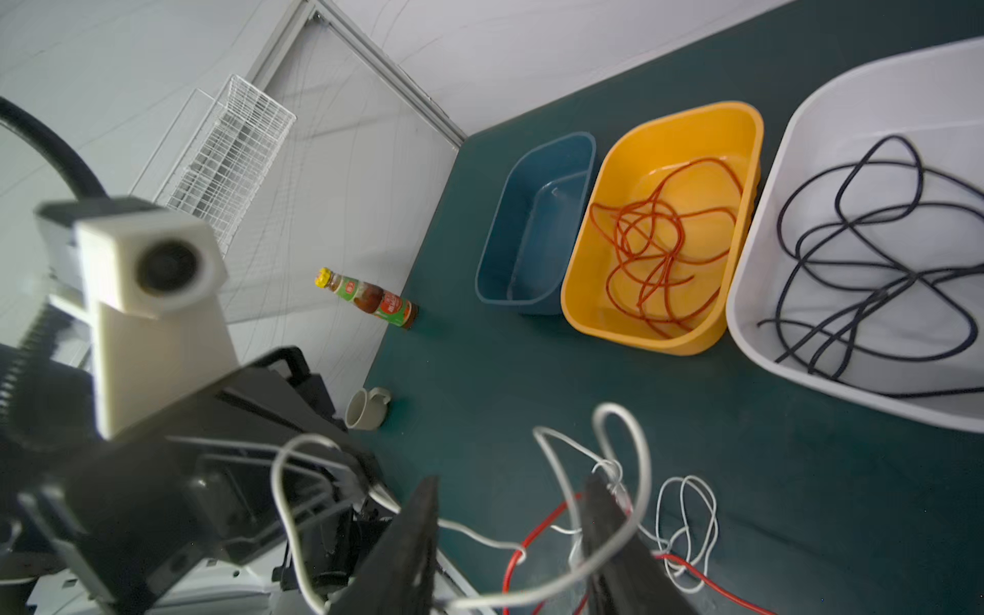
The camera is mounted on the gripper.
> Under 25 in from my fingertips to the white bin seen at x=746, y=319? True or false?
True
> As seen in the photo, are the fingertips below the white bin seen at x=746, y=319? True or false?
True
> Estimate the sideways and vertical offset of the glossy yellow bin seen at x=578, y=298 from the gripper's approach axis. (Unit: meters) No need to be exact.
0.09 m to the right, 0.09 m down
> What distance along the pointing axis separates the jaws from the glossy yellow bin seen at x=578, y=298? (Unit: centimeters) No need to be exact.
~30 cm
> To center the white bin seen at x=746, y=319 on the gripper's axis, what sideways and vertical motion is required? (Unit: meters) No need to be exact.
0.19 m to the right, 0.05 m down
